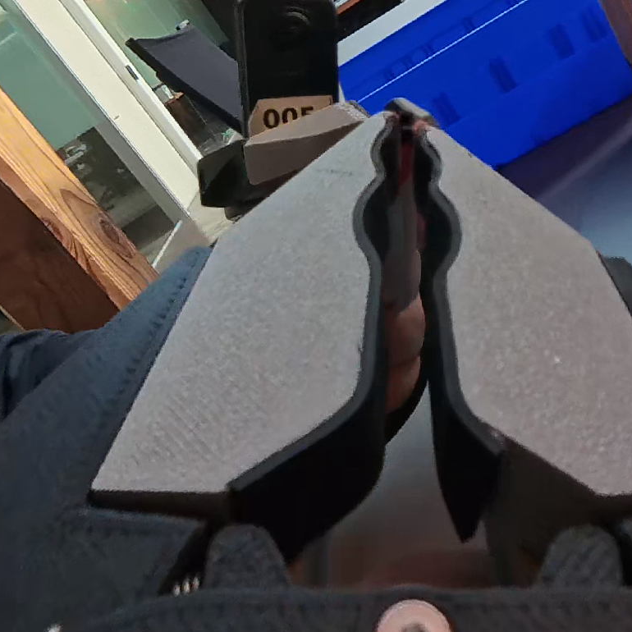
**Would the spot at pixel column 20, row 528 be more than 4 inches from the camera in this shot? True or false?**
False.

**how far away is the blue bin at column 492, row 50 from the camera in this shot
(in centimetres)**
Approximately 41.4 centimetres.

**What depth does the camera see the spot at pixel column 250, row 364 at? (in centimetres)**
Approximately 8.2 centimetres.

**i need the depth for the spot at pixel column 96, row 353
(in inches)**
Approximately 3.4 inches.

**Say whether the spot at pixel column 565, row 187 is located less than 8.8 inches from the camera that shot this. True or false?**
False.

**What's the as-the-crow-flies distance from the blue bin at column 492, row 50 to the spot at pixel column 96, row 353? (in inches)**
Approximately 15.9 inches.

